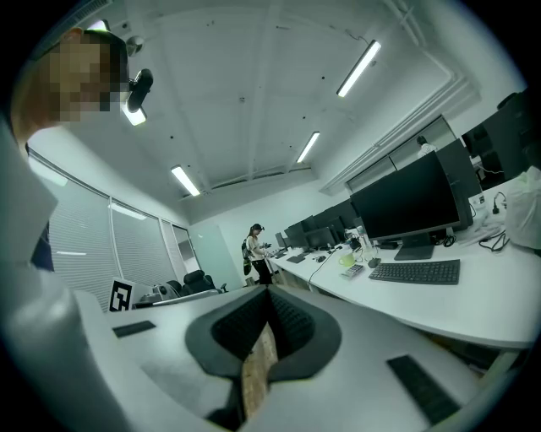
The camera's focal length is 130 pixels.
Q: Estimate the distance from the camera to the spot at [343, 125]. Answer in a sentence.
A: I'd estimate 289 cm.
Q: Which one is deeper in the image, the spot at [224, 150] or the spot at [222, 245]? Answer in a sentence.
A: The farther one is the spot at [222, 245].
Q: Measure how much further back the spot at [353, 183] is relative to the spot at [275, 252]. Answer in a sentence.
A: The spot at [353, 183] is farther by 87 cm.
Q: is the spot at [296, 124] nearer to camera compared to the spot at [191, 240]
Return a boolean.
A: true
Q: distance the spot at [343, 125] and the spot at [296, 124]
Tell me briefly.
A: About 150 cm apart.
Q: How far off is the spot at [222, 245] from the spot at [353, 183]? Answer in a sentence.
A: My estimate is 472 cm.
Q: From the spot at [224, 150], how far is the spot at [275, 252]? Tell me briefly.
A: 287 cm
